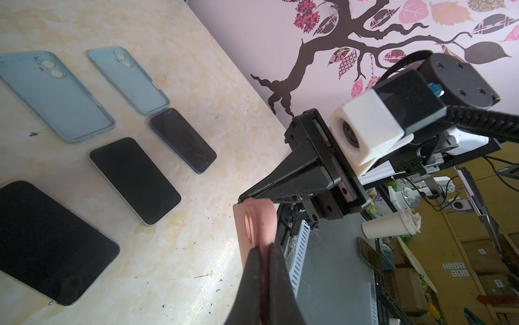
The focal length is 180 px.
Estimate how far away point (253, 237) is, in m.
0.10
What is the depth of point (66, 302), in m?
0.21
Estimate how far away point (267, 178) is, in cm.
16.3
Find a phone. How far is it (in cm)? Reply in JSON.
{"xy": [121, 159], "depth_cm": 30.7}
